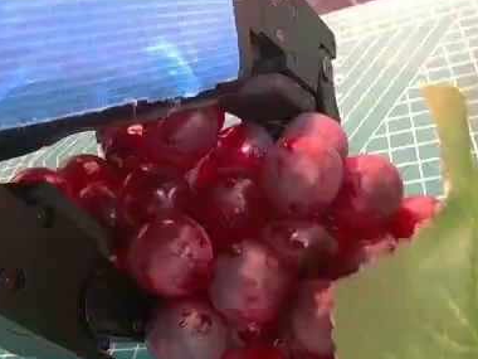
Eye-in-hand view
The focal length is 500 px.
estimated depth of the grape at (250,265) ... 0.109 m
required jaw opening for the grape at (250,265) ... 0.017 m
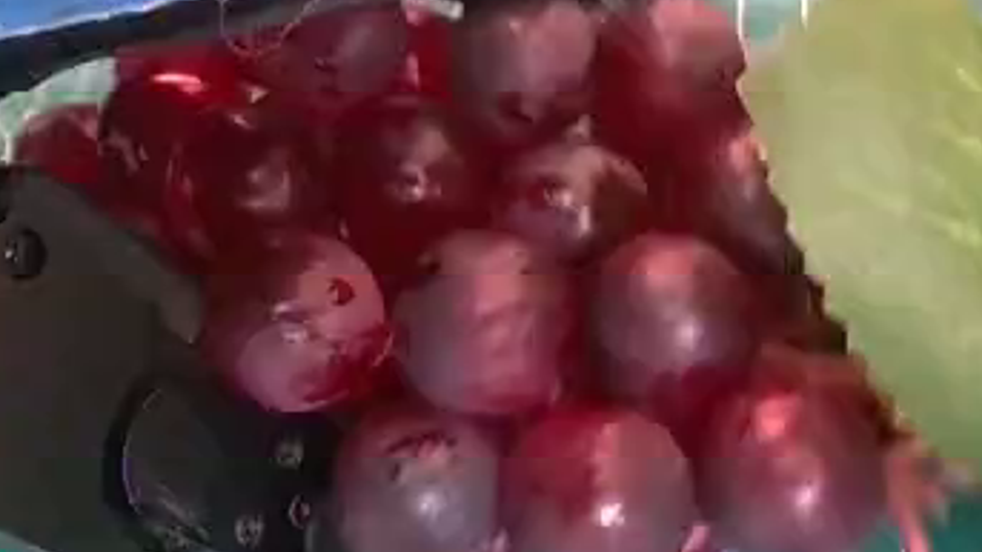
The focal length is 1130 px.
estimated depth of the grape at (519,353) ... 0.098 m
